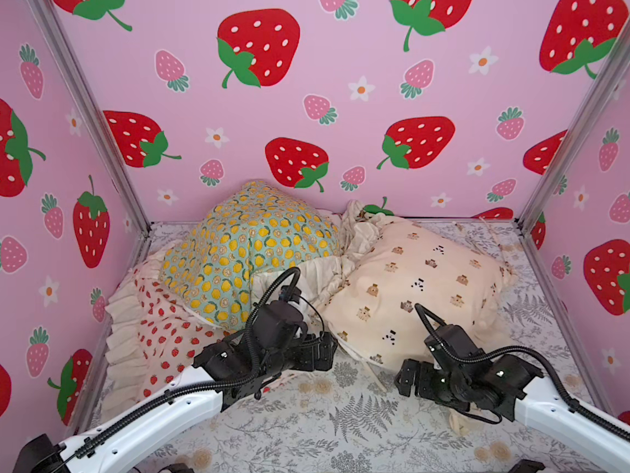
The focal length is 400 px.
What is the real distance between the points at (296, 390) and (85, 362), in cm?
52.3
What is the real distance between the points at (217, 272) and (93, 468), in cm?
47.7
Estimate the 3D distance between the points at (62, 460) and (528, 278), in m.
1.117
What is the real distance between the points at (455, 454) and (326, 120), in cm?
82.5
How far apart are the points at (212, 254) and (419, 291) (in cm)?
47.4
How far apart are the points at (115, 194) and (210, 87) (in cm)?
42.8
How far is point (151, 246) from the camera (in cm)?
119.3
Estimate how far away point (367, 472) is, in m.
0.804
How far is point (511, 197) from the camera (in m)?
1.213
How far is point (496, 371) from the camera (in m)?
0.582
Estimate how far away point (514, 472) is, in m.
0.691
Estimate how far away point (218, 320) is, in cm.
81.3
